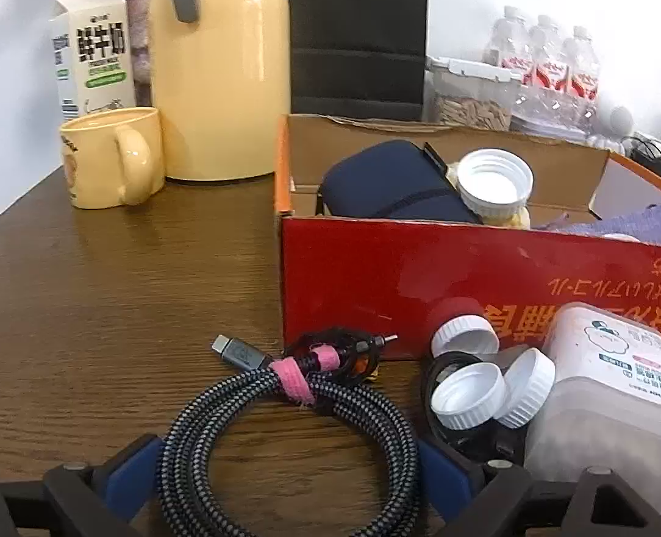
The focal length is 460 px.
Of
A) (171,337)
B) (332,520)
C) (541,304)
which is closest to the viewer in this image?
(332,520)

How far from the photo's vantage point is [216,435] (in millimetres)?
146

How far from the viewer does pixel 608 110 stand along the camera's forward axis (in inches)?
23.92

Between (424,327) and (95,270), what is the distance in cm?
21.3

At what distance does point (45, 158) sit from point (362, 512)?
0.726m

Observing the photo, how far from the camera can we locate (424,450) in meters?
0.135

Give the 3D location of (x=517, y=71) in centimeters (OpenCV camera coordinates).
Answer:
(27.5, -29.4, 58.3)

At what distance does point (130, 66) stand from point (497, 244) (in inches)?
18.22

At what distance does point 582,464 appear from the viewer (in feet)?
0.416

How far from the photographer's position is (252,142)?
0.412m

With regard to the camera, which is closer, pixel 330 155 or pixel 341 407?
pixel 341 407

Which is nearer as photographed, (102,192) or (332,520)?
(332,520)

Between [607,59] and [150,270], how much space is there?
780 mm

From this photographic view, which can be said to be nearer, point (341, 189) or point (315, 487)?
point (315, 487)

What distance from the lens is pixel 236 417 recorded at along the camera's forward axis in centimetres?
17.1

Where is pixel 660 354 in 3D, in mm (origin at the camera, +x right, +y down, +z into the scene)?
(140, 30, 153)

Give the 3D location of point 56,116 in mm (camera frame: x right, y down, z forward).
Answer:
(-417, -253, 592)

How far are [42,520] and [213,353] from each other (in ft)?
0.451

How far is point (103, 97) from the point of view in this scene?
0.441 meters

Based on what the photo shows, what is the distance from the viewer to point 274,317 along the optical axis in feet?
0.766

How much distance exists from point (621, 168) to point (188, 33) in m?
0.418

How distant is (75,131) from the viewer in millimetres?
332

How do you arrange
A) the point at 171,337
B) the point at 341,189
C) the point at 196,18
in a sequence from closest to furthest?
the point at 171,337, the point at 341,189, the point at 196,18
